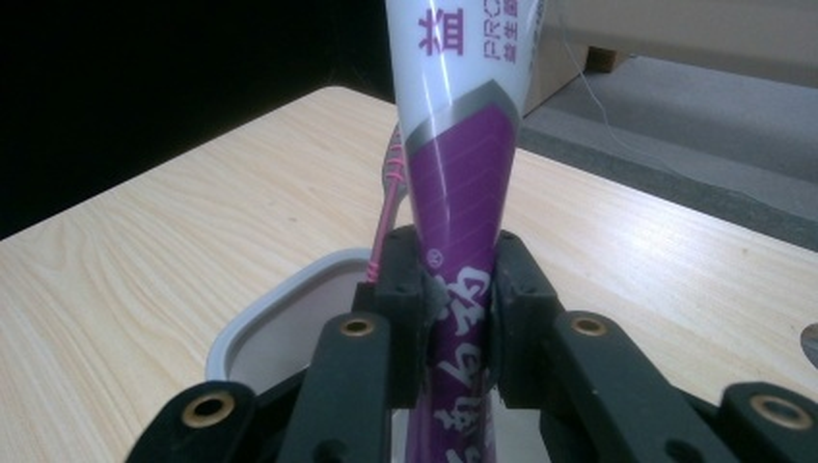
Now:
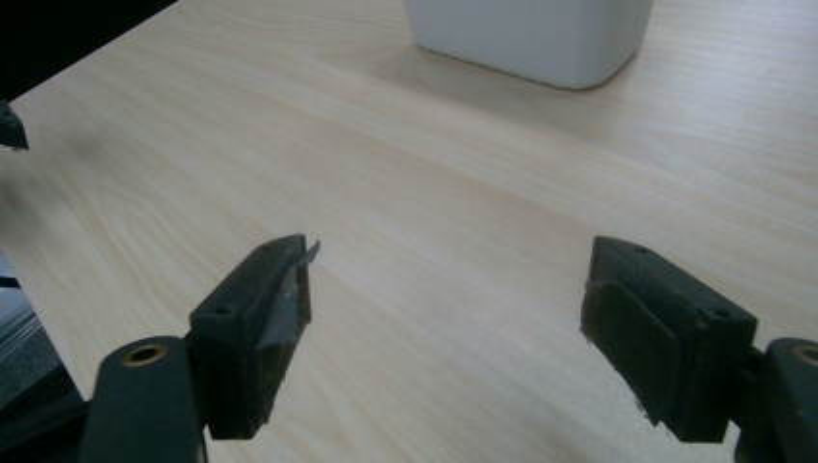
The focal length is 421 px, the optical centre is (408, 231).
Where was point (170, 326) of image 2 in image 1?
out of view
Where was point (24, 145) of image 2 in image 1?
out of view
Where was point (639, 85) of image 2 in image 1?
out of view
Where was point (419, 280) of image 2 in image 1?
out of view
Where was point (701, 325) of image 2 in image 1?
on the gripper
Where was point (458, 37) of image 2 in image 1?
out of view
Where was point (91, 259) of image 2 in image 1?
out of view
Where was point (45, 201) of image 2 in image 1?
out of view
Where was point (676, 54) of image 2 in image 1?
out of view
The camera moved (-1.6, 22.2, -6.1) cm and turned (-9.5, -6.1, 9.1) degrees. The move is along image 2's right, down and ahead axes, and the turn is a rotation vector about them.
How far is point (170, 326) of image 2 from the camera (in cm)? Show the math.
In image 1: out of view, so can't triangulate
Depth by eye ≈ 20.0 cm
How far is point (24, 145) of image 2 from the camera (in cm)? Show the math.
In image 1: out of view, so can't triangulate
Depth by eye ≈ 27.4 cm
